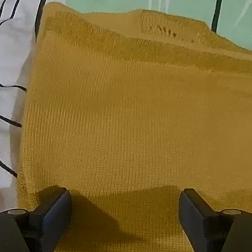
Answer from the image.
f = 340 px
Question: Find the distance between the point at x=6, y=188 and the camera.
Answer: 15.0 cm

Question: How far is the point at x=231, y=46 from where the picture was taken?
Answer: 24.0 cm

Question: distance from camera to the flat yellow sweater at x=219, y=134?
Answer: 18.6 cm

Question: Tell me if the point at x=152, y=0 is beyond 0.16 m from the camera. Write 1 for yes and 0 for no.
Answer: 1

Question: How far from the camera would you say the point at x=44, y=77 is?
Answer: 17.4 cm

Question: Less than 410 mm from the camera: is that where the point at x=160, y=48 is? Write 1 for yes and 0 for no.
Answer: 1

